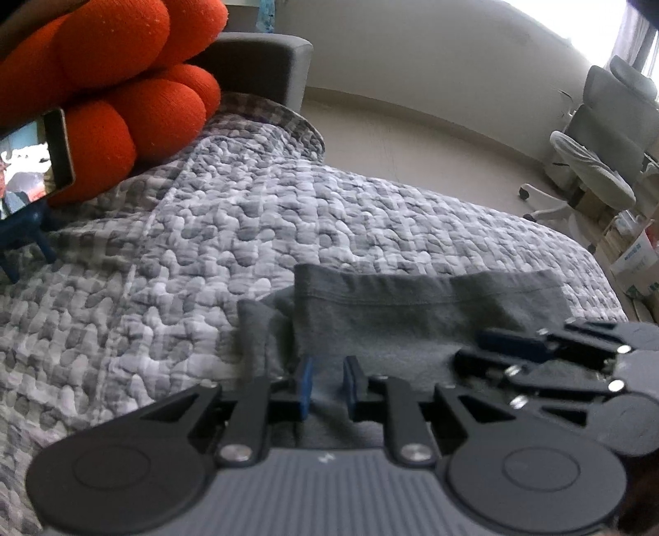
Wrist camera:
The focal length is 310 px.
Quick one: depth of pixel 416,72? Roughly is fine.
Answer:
Close to 157 centimeters.
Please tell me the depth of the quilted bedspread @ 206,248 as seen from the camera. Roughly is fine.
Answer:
It's about 23 centimeters away.
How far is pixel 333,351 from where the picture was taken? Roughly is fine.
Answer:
Around 17 centimeters.
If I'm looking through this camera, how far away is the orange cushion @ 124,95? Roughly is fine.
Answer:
The camera is 25 centimeters from the orange cushion @ 124,95.
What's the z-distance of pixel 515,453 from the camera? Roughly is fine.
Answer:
5 centimeters or so.
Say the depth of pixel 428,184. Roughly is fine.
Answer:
127 centimeters or so.
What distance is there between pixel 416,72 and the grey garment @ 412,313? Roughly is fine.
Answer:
205 centimeters or so.
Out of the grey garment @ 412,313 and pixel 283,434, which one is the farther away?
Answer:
The grey garment @ 412,313, I'd say.
